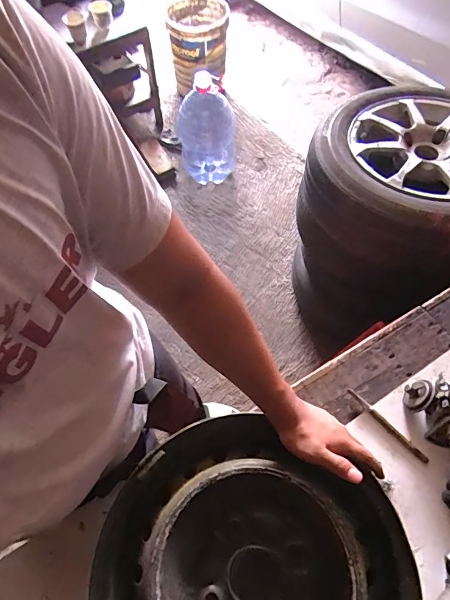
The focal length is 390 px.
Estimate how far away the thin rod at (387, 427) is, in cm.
68.6
